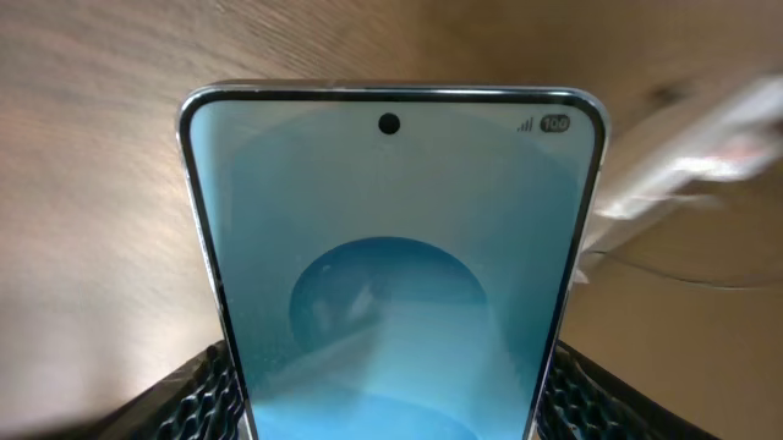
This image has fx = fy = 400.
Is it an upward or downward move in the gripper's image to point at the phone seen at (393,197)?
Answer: up
